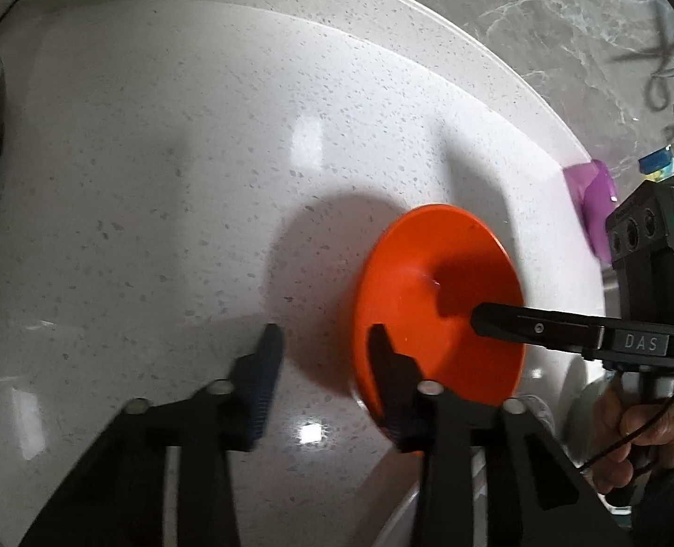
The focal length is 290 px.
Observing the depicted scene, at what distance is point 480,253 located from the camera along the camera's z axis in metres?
0.16

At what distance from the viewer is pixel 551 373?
0.855ft

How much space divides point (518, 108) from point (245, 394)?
0.45 m

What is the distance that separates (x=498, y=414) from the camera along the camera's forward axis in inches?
2.60

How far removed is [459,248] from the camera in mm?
164

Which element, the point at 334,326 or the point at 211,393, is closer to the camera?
the point at 211,393

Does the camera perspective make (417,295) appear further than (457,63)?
No

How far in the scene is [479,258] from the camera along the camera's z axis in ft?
0.55

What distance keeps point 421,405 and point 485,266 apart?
0.408ft

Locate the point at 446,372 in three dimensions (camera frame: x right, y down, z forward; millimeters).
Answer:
(71, 64, 167)

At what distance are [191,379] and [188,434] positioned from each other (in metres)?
0.07

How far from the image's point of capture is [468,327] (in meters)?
0.18

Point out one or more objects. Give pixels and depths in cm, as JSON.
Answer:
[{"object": "orange bowl", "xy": [441, 302], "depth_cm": 17.7}]

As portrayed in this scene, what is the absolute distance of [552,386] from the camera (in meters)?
0.26

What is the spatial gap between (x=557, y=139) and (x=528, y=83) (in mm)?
159

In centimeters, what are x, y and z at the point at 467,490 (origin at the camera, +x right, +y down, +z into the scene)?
(2.8, 4.6, 4.3)

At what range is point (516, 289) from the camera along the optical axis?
0.16 metres
